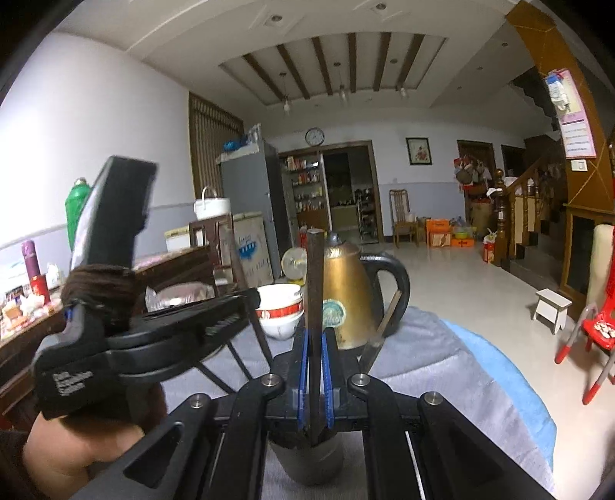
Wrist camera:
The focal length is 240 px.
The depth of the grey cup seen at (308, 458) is 16.9 centimeters.
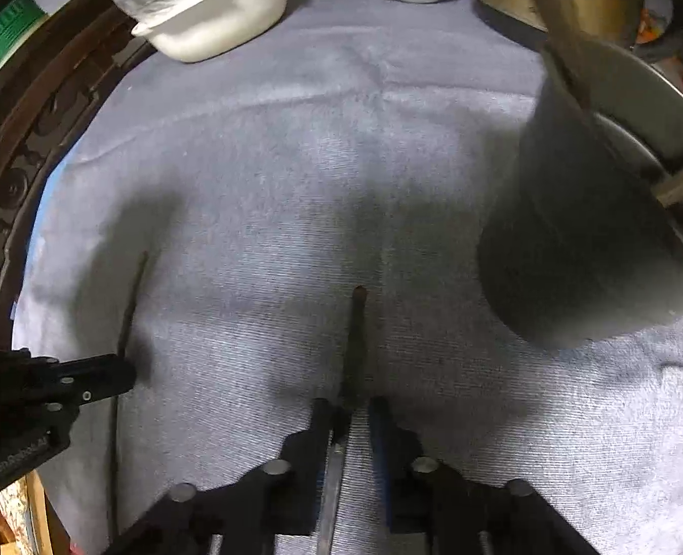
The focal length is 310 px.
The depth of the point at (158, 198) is 18.1 centimeters.
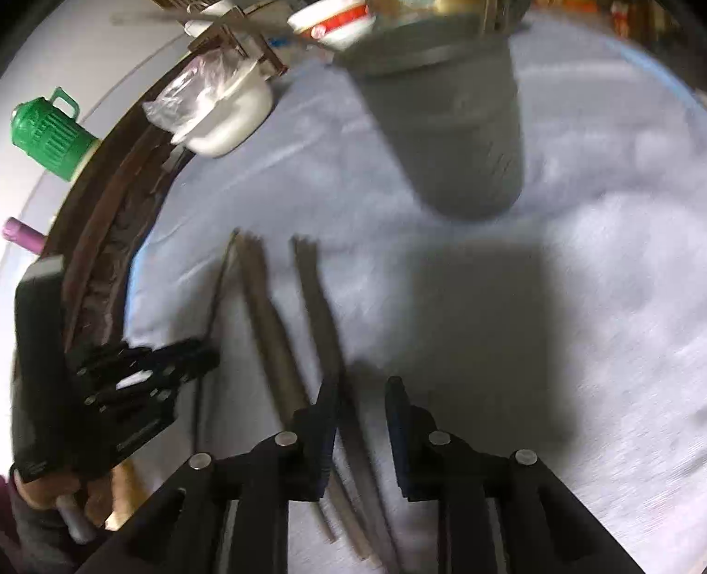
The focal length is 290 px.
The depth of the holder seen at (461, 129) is 9.6 centimeters.
